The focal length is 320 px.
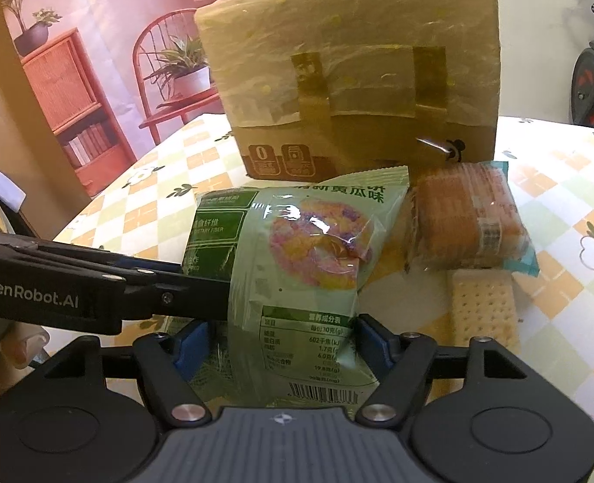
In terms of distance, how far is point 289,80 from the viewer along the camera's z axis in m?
0.283

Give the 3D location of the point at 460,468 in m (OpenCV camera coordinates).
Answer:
(0.028, 0.038, 0.039)

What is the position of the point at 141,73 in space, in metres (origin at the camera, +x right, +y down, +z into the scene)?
(-0.520, -0.572, 0.896)

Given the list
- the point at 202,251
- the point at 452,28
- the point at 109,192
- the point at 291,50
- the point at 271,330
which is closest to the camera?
the point at 271,330

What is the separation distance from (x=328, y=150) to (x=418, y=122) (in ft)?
0.330

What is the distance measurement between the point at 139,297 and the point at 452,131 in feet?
0.898

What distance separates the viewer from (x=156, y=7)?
0.808m

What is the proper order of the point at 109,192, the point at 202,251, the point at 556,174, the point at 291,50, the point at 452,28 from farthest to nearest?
the point at 109,192
the point at 556,174
the point at 291,50
the point at 452,28
the point at 202,251

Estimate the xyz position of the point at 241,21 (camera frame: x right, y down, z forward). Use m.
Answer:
(-0.050, -0.208, 0.253)

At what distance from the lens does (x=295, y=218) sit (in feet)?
0.474

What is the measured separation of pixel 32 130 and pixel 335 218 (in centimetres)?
118.2

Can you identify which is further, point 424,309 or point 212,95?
point 212,95

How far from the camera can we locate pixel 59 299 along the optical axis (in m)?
0.087

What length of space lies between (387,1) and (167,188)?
1.266 feet

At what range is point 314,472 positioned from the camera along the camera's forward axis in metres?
0.042

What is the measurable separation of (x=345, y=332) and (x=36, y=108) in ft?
3.786

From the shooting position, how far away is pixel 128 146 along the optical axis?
3.206ft

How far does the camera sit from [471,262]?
215 mm

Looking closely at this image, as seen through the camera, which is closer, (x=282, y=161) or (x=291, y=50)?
(x=291, y=50)

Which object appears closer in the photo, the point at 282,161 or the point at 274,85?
the point at 274,85

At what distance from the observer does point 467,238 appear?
209 millimetres

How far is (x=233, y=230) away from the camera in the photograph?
15.1 centimetres

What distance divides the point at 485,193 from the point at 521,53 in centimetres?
155.0
